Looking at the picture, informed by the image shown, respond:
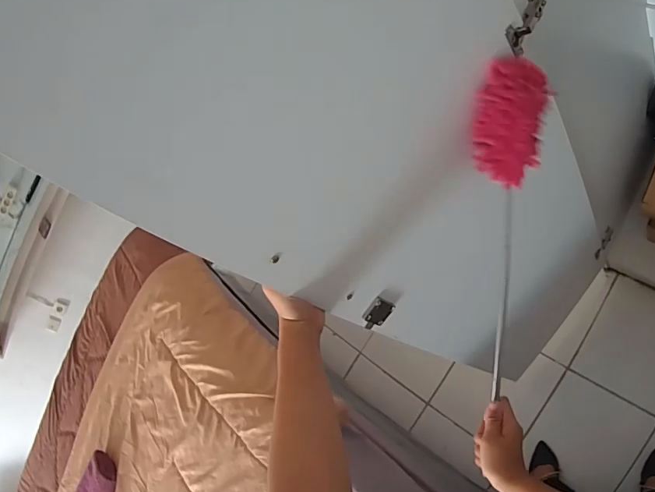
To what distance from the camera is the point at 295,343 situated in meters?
0.488

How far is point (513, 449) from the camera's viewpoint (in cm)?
48.9

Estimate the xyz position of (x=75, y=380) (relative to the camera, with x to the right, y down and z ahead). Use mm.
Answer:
(-933, 492, 1531)

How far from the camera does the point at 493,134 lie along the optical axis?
476mm

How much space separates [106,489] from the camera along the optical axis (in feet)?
3.681

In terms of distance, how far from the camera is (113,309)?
1.464m

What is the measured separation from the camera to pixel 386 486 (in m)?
0.817

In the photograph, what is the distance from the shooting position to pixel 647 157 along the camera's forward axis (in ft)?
3.230

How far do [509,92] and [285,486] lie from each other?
1.424 ft

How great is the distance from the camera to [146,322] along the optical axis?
1261mm

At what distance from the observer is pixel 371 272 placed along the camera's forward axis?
1.796 ft

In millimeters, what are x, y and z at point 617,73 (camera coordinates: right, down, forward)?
(524, -317, 716)

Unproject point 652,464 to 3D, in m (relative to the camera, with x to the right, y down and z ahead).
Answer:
(0.791, 0.569, 0.903)
